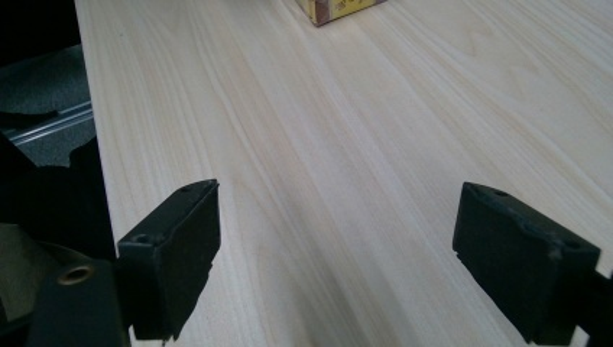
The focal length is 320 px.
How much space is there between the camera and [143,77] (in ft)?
0.714

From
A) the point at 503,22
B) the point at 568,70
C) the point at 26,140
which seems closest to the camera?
the point at 568,70

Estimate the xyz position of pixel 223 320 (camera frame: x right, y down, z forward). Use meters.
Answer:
(-0.037, 0.066, 0.141)

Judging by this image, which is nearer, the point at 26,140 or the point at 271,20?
the point at 271,20

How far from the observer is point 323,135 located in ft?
0.595

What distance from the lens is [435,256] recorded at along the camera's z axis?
0.473ft

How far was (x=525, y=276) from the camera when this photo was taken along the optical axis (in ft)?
0.229

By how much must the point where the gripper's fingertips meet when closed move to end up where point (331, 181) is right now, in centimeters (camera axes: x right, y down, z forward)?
(0.5, -0.2, 5.5)

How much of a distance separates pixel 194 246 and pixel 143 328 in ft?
0.067

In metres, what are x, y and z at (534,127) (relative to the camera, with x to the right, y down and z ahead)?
(0.125, -0.025, 0.170)

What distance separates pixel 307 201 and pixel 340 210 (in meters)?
0.018

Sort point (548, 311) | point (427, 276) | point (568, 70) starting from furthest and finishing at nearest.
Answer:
point (568, 70), point (427, 276), point (548, 311)

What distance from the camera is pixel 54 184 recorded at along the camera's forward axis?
28.8 cm

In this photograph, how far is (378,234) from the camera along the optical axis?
0.152 meters

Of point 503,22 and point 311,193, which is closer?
point 311,193

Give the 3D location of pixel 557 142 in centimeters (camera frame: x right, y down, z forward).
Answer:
(13.3, -1.6, 16.5)

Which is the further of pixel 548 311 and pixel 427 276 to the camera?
pixel 427 276

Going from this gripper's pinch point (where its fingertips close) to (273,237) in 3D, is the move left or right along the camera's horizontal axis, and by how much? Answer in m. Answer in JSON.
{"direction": "left", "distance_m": 0.025}

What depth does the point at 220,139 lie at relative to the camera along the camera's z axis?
0.613 feet

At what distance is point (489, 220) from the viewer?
0.080 metres

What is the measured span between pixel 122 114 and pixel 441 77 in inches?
8.05

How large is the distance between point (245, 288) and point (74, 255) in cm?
18.9

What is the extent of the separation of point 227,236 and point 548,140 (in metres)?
0.176

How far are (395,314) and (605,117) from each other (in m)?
0.156

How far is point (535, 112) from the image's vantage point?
175 mm

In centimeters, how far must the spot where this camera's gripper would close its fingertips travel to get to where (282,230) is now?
5.4

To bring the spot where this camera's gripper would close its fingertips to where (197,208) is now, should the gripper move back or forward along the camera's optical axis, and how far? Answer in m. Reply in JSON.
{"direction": "back", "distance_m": 0.031}
